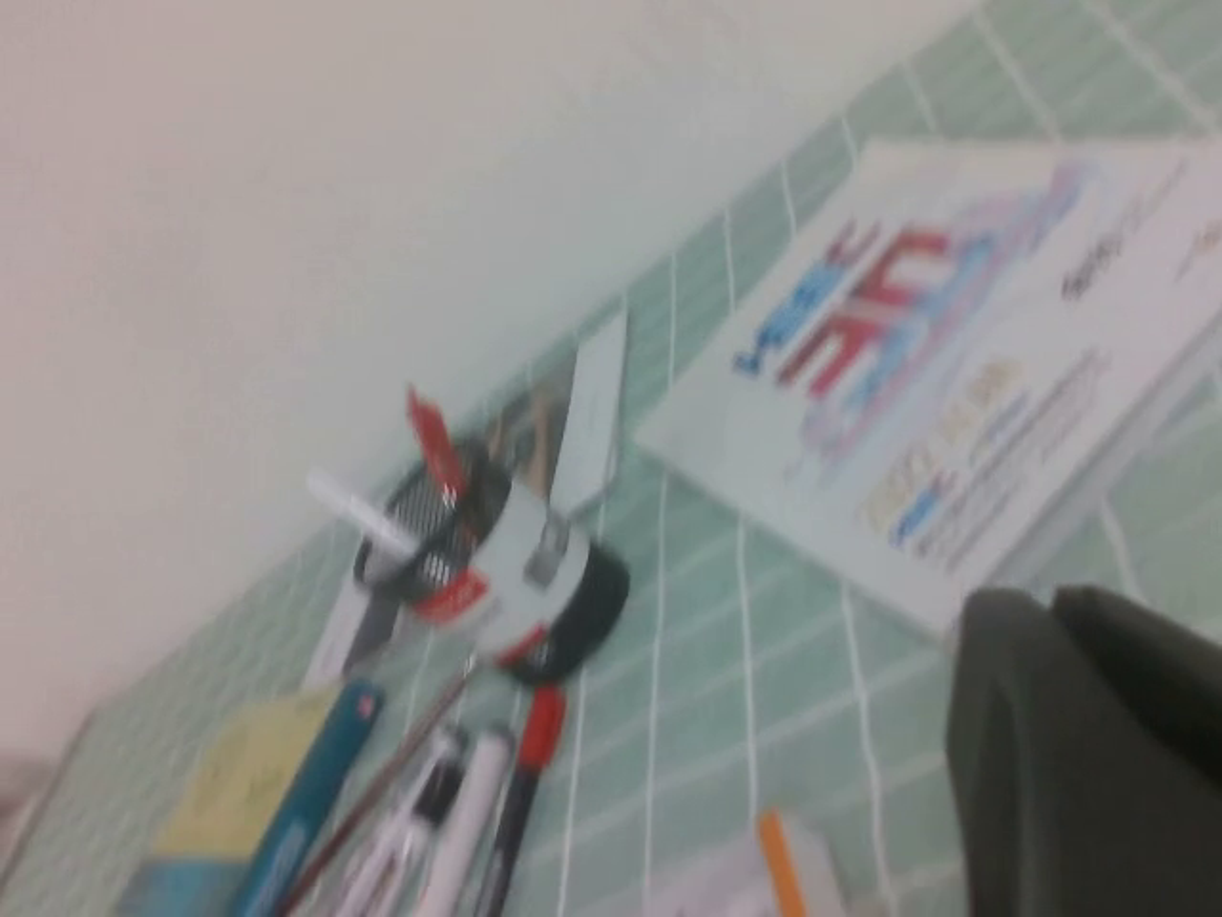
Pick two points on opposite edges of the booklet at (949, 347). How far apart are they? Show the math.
Real size ≈ 20.6 cm
Edges: (791, 540), (1118, 144)
Size in pixels = sqrt((1118 - 791)^2 + (540 - 144)^2) = 514 px
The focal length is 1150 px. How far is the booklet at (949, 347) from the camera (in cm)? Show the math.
Distance from the camera = focal length * real size / size in pixels = 1150 * 20.6 / 514 = 46.1 cm
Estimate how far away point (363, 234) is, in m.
0.823
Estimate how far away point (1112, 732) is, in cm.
8.3
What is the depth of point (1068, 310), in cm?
41.9
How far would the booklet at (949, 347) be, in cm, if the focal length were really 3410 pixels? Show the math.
Distance from the camera = focal length * real size / size in pixels = 3410 * 20.6 / 514 = 136.7 cm
